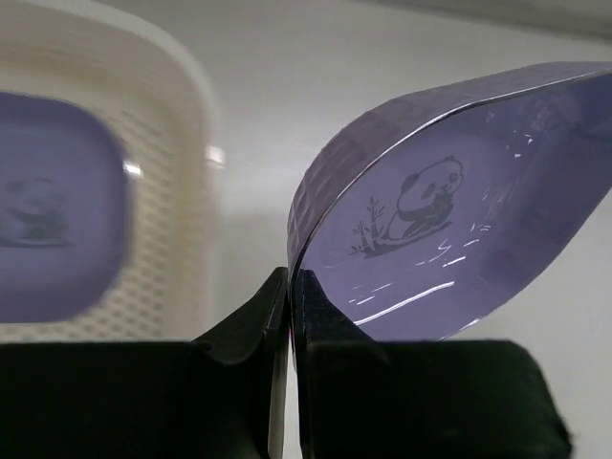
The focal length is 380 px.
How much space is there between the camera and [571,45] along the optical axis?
1.574 feet

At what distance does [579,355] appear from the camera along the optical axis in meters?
0.50

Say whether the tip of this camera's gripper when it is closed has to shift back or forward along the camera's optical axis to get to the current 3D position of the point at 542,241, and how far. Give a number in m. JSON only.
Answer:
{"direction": "forward", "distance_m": 0.036}

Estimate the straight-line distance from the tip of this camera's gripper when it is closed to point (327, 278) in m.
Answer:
0.02

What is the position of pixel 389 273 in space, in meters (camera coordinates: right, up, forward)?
(0.040, -0.020, 0.187)

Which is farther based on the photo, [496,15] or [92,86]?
[496,15]

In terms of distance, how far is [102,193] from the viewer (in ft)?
0.92

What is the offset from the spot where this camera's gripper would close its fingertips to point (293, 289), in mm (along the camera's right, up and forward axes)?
(1, -1, -30)

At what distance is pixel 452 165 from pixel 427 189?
0.01 meters

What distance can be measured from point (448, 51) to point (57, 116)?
1.275ft

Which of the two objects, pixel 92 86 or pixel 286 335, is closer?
pixel 286 335

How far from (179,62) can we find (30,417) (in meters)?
0.27

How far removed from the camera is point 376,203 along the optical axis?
0.495 feet

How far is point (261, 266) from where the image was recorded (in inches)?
14.02

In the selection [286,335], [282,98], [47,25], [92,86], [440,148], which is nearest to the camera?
[286,335]

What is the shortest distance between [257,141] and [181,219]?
10.1cm

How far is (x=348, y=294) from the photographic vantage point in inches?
7.05

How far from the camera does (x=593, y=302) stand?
508 mm

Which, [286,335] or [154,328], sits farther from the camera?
[154,328]

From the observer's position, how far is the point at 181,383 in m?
0.04

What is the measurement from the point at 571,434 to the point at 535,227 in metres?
0.49

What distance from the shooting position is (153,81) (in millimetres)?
267

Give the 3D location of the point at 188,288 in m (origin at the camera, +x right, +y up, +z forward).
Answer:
(-0.101, -0.045, 0.315)

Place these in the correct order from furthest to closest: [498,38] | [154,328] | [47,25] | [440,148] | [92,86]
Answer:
[498,38] → [154,328] → [92,86] → [47,25] → [440,148]

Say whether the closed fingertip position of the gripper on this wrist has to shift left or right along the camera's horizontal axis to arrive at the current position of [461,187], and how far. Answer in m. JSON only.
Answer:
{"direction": "right", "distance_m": 0.073}

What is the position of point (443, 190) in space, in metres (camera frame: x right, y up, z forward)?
(0.058, 0.019, 0.162)

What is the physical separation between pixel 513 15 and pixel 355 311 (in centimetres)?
45.7
